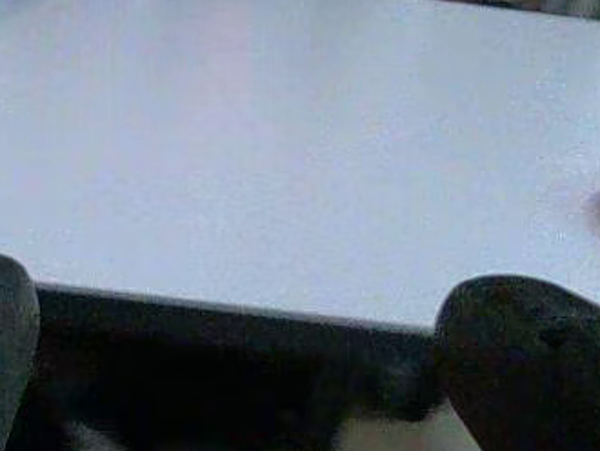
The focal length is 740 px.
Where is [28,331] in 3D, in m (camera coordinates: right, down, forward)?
(-0.035, 0.014, 0.092)

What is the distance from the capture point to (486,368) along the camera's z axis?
0.309 ft

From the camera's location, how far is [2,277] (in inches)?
3.34

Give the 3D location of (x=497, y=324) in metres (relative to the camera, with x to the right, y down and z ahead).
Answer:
(0.023, 0.012, 0.092)

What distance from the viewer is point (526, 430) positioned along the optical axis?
0.086 m

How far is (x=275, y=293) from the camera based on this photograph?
24.7 cm

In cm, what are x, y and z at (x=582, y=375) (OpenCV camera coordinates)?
(2.7, 1.5, 7.7)

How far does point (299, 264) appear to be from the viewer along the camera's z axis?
0.268 meters

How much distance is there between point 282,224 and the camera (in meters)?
0.293

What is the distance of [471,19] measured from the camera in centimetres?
77.2

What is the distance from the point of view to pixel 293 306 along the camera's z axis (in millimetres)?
243

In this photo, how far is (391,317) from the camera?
247 millimetres
